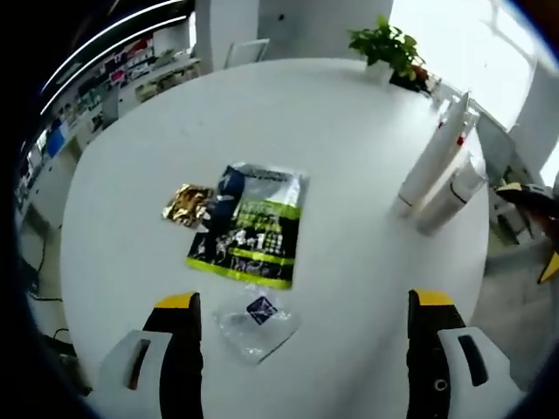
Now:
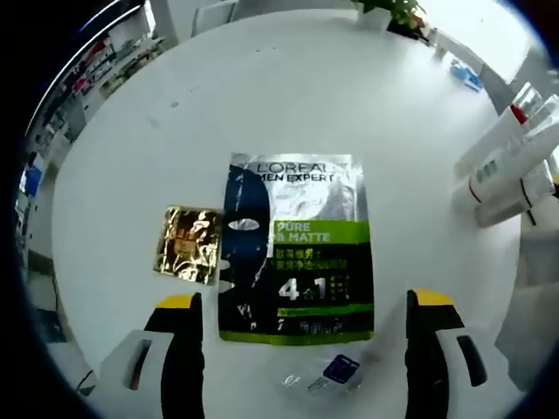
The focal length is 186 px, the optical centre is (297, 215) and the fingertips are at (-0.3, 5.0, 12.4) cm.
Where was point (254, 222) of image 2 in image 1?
[232, 196]
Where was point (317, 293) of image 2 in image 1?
[256, 243]
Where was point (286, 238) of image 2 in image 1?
[247, 208]
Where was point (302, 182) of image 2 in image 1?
[267, 181]
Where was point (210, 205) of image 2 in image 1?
[208, 185]
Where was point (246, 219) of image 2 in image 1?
[227, 195]
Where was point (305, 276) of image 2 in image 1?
[252, 230]
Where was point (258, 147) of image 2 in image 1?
[253, 158]
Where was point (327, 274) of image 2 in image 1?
[267, 232]
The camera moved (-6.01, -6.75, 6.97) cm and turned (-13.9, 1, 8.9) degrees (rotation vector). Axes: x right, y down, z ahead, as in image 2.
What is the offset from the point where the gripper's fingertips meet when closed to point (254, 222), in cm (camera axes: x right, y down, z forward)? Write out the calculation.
Match in image 1: (232, 196)
Lens distortion: small
Corrected for the turn = (232, 196) rotated by (13.9, -1, -8.9) degrees = (219, 160)
Disparity in y = 160 − 222 = -62 px
Pixels from centre = 160 − 215 = -55 px
Depth = (focal length × move down − pixels from centre × move ahead) ÷ disparity = (186 × (-6.75) − (-55) × 6.97) ÷ (-62) = (-1255.5 − (-383.35)) ÷ (-62) = -872.15 ÷ (-62) = 14.1 cm
Right of the camera = (x − centre x) × depth ÷ focal length = (254 − 297) × 14.1 ÷ 186 = -3.3 cm
Down from the camera = (y − centre y) × depth ÷ focal length = (222 − 215) × 14.1 ÷ 186 = 0.5 cm
From the fingertips = (right, down, depth) − fingertips = (-3.3, 0.5, 14.1) − (-0.3, 5.0, 12.4) = (-3.0, -4.5, 1.7) cm
Between the fingers? no
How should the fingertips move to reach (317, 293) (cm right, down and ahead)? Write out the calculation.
Match in image 1: (256, 243)
Lens distortion: small
Corrected for the turn = (256, 243) rotated by (13.9, -1, -8.9) degrees = (254, 204)
Disparity in y = 204 − 293 = -89 px
Pixels from centre = 204 − 215 = -11 px
Depth = (focal length × move down − pixels from centre × move ahead) ÷ disparity = (186 × (-6.75) − (-11) × 6.97) ÷ (-89) = (-1255.5 − (-76.67)) ÷ (-89) = -1178.83 ÷ (-89) = 13.2 cm
Right of the camera ≈ 1.5 cm
Down from the camera ≈ 6.0 cm
From the fingertips = (right, down, depth) − fingertips = (1.5, 6.0, 13.2) − (-0.3, 5.0, 12.4) = (1.8, 1.0, 0.8) cm
Between the fingers? maybe
